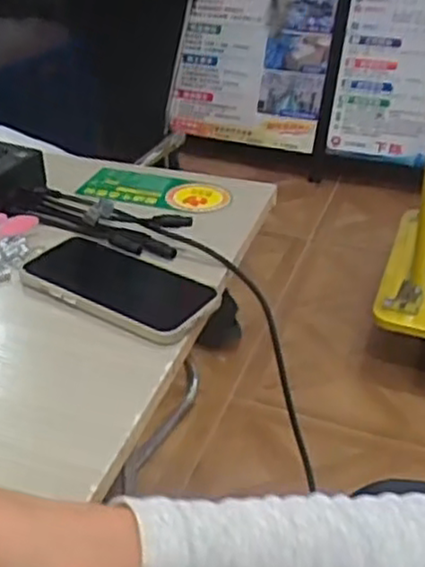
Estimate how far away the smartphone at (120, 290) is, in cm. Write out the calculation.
Opposite edges: (34, 257), (196, 321)
Real span across the line of sight: about 12.9 cm
Span in the image = sqrt((196 - 34)^2 + (321 - 257)^2) = 174 px
Focal length: about 720 px
Depth = focal length * real span / span in the image = 720 * 12.9 / 174 = 53.4 cm
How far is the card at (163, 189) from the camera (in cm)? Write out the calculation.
Opposite edges: (88, 180), (229, 203)
Real span across the line of sight: about 13.8 cm
Span in the image = sqrt((229 - 88)^2 + (203 - 180)^2) = 143 px
Depth = focal length * real span / span in the image = 720 * 13.8 / 143 = 69.5 cm
